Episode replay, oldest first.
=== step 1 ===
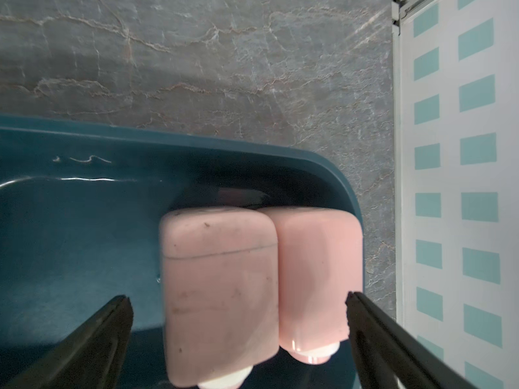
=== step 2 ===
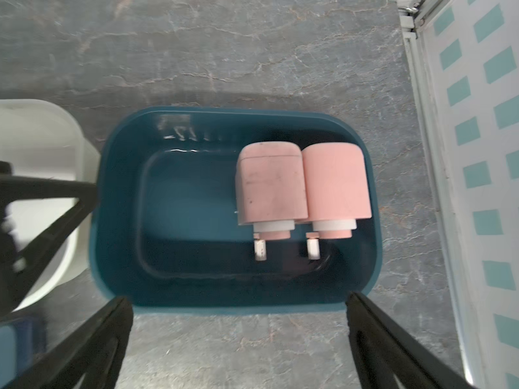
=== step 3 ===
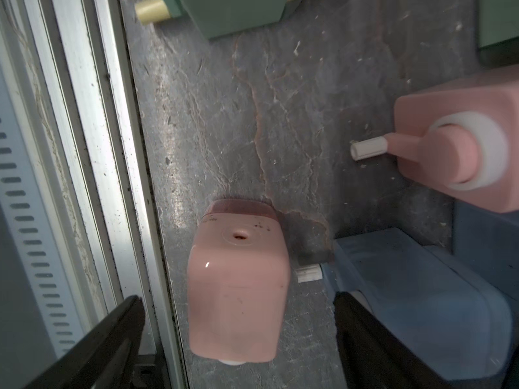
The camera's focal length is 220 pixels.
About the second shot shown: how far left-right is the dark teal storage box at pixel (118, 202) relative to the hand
12.2 cm to the left.
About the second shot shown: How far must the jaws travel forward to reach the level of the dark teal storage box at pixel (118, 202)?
That'd be 13.1 cm.
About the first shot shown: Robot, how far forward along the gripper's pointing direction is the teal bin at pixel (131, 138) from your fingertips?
I'd say 3.1 cm.
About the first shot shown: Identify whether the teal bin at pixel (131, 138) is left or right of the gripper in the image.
From what I can see, left.
